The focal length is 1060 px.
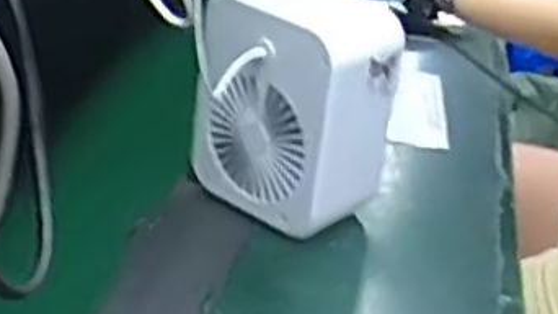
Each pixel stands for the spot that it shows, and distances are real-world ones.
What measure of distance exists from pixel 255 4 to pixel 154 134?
7.37 inches

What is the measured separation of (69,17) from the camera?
1.07 metres

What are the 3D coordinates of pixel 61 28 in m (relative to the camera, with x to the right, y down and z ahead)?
(-0.220, -0.130, 1.070)

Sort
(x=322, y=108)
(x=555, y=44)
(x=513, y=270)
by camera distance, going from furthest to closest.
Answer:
(x=555, y=44) → (x=513, y=270) → (x=322, y=108)

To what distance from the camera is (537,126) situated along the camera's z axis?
2.44 m

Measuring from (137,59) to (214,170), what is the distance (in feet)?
0.45

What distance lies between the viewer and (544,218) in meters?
1.53

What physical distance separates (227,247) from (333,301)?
11.5 cm

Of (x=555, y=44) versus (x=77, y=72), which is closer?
(x=77, y=72)

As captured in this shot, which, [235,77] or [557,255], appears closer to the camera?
[235,77]

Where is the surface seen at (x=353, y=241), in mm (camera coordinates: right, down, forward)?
(71, 80, 1022)

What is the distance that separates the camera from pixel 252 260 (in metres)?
0.97

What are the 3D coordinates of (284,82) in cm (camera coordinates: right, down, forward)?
(0.5, -6.8, 96.4)

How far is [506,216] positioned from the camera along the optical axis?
1111 millimetres

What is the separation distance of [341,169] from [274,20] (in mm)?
152

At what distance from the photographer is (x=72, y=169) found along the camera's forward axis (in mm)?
1109

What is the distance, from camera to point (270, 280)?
95.0cm

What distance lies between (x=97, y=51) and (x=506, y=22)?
1.586 ft

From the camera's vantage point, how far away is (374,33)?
976mm

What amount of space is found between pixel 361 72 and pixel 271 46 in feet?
0.28

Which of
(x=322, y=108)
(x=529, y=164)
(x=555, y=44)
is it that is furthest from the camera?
(x=529, y=164)

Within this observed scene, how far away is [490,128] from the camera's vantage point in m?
1.25

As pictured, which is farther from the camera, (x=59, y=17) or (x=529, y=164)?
(x=529, y=164)
